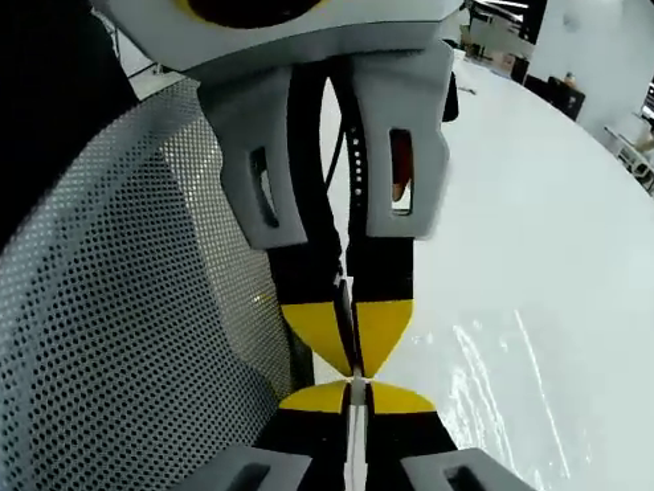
Can you tell how far pixel 249,344 is from the camera?
Answer: 17.4 centimetres
I'm trying to tell which is farther from the camera, pixel 502,458 or pixel 281,139.
Answer: pixel 502,458
When you look at this photo, can you tell me which of the two, pixel 516,106 or pixel 576,109, is positioned farther away from the camera that took it?
Answer: pixel 576,109
Say which is nearer to the lens: pixel 421,277 or pixel 407,121.
Answer: pixel 407,121
